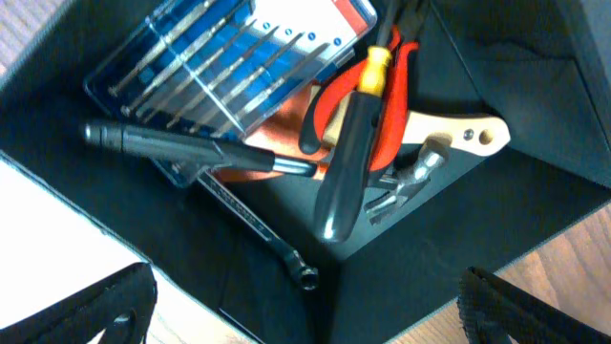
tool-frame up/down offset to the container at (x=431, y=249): Down: 5.0 cm.
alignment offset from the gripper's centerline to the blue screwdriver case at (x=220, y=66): Left: 4.2 cm and up: 5.3 cm.
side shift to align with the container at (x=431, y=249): Right: 7.4 cm.
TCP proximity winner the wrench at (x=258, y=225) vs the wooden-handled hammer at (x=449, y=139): The wrench.
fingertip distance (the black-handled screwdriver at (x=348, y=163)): 6.8 cm.
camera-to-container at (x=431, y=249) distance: 18.5 cm.
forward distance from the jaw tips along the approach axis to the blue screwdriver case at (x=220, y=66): 8.6 cm.
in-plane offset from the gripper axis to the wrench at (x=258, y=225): Left: 3.1 cm and down: 4.4 cm.
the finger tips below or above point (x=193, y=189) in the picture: Below.
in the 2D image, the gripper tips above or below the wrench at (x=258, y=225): Below.
